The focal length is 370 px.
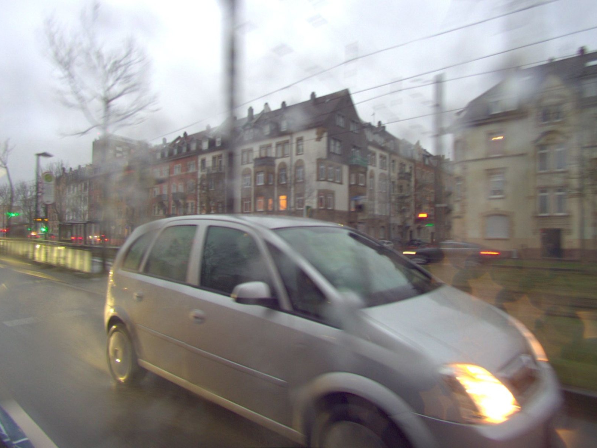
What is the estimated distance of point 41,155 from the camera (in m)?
15.3

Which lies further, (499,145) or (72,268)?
(499,145)

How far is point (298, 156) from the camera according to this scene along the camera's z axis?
48.1 m

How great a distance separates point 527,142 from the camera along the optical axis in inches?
1260

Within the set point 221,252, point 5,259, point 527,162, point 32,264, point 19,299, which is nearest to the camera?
point 221,252

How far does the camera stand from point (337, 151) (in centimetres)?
4864

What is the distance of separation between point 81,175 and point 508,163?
49.1 metres

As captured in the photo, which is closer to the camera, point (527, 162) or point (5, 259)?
point (5, 259)

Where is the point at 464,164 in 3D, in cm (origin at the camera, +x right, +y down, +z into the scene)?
(1548, -545, 3529)

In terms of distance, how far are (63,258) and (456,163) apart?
1344 inches

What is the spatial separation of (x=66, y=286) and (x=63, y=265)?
3397 mm

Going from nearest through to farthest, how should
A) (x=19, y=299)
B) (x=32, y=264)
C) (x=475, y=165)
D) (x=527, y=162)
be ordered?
(x=19, y=299)
(x=32, y=264)
(x=527, y=162)
(x=475, y=165)

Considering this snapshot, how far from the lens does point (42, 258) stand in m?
13.5

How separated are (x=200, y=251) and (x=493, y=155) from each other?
119 ft

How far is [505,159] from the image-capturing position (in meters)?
33.2

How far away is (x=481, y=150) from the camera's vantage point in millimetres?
34376

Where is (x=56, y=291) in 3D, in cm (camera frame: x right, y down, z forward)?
(-611, 165, 918)

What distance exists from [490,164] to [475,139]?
2.66 metres

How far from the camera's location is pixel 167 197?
67.8 metres

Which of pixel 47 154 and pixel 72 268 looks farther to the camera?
pixel 47 154

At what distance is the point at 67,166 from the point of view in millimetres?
45353

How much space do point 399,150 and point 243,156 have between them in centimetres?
3017

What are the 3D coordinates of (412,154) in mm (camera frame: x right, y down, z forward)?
(20370, -12029, 67189)
